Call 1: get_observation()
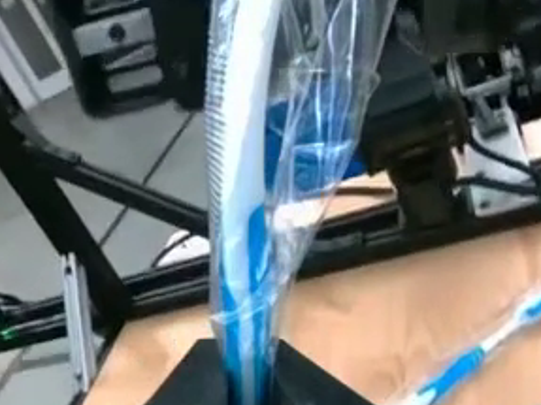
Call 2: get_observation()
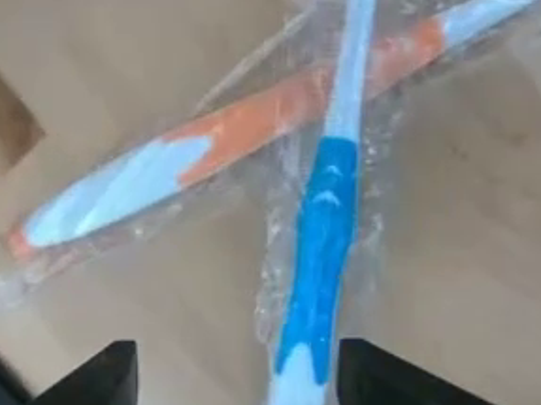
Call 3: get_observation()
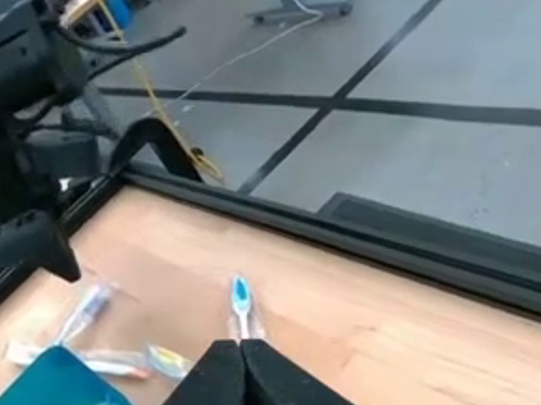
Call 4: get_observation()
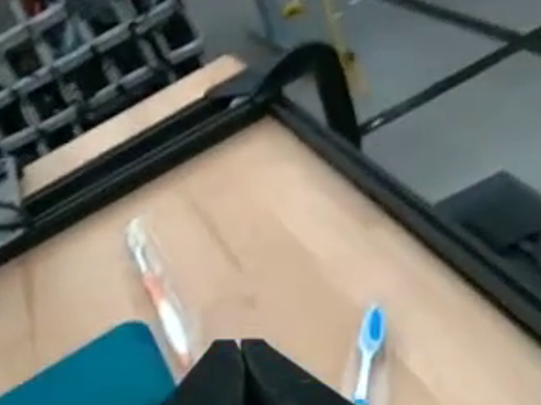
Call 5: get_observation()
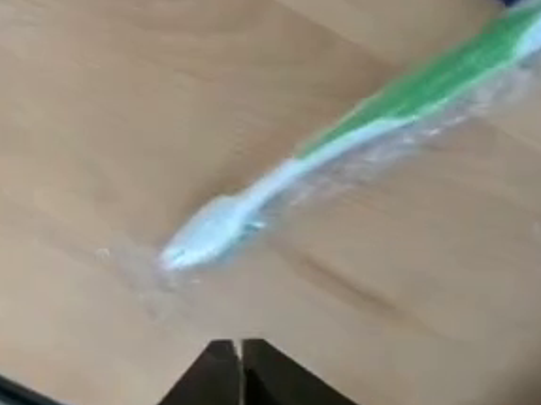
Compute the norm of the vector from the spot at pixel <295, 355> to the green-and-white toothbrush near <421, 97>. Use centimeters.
10.4 cm
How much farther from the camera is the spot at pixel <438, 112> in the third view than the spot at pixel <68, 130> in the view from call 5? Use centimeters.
191.9 cm
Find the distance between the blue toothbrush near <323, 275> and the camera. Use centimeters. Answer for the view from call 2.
14.0 cm
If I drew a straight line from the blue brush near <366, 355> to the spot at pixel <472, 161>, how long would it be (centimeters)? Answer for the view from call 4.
154.1 cm
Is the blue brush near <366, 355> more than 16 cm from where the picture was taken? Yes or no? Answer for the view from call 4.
yes
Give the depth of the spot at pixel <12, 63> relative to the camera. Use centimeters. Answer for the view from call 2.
15.0 cm
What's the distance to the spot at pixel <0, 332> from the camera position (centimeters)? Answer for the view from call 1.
78.4 cm
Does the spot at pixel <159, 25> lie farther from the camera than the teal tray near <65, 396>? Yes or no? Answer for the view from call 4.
yes
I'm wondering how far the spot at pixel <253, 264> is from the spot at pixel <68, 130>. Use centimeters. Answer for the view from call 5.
7.2 cm
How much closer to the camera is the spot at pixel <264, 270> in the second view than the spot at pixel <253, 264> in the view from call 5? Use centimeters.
4.3 cm
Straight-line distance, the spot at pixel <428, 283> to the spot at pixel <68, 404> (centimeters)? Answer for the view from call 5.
16.6 cm
